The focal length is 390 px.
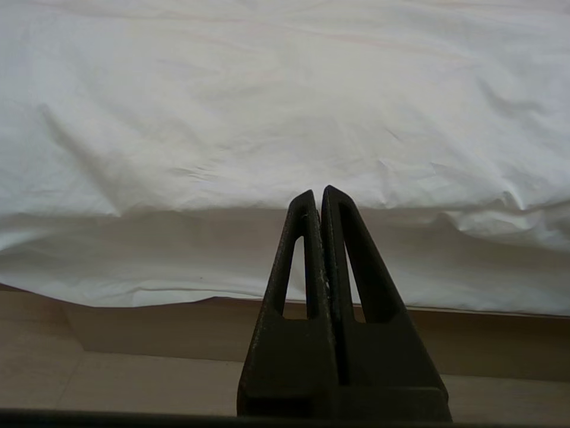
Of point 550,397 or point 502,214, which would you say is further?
point 550,397

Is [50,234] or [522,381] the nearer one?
[50,234]

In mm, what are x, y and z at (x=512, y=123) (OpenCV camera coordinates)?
(238, -95, 404)

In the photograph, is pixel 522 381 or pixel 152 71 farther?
pixel 522 381

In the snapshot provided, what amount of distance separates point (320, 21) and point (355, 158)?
0.768 feet

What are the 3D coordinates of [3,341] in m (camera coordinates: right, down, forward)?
(-0.616, 0.279, 0.839)

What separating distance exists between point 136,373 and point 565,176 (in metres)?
0.802

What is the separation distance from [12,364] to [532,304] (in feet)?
3.184

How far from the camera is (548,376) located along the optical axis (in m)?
0.796

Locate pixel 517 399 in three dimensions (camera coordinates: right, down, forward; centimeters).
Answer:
(47.4, 37.8, 77.9)

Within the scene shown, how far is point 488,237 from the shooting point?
41.7 centimetres

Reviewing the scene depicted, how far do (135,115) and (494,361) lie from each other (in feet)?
2.612

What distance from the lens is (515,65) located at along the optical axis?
433 millimetres

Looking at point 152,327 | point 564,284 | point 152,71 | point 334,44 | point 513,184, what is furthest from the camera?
point 152,327

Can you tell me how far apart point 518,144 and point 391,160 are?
132 mm

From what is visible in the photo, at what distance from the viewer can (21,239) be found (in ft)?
1.413

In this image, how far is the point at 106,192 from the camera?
404 millimetres

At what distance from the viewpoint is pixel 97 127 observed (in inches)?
15.28

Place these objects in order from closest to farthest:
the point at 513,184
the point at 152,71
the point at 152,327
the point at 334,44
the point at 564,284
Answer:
the point at 513,184
the point at 152,71
the point at 334,44
the point at 564,284
the point at 152,327

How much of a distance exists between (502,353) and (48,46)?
2.901 feet

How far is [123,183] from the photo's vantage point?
388 mm

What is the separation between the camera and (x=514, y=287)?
0.524 metres

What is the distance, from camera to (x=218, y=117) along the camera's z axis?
1.331 feet
